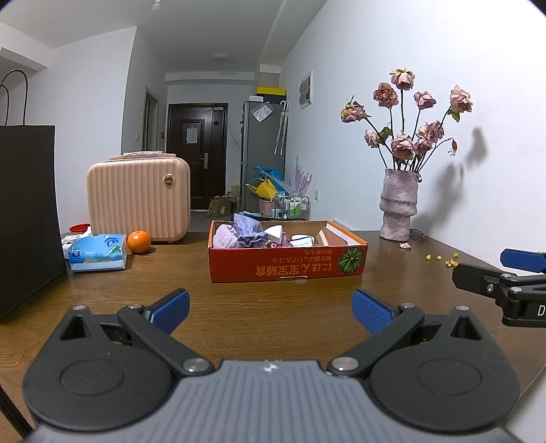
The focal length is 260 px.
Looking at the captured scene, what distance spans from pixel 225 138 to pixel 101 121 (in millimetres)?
2739

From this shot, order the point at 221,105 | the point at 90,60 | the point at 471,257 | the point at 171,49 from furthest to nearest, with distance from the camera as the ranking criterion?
1. the point at 221,105
2. the point at 171,49
3. the point at 90,60
4. the point at 471,257

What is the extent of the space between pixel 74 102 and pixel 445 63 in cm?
344.5

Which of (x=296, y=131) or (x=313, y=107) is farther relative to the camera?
(x=296, y=131)

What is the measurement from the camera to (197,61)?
3507mm

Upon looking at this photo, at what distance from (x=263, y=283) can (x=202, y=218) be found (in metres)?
3.900

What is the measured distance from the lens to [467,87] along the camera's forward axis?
1.925ft

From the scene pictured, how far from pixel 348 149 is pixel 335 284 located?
132.4 centimetres

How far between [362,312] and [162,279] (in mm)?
437

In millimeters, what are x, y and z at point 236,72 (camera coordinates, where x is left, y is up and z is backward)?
(656, 2888, -4060)

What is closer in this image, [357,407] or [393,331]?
[357,407]

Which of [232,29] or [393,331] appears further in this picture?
[232,29]

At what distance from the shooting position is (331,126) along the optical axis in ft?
6.045

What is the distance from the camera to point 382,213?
49.08 inches

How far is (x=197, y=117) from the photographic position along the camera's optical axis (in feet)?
14.713

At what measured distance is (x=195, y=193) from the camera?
16.033ft

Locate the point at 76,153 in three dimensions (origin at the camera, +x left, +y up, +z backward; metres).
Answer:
(2.287, 0.872, -2.257)

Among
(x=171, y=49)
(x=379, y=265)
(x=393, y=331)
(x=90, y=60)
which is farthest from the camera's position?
(x=171, y=49)

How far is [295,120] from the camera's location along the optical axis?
2.745 metres

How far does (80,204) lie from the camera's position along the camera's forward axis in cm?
242.5

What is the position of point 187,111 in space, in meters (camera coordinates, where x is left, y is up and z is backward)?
(1.632, 2.261, -4.416)

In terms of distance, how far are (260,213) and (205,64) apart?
284.6 centimetres

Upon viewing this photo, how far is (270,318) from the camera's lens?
0.371 metres
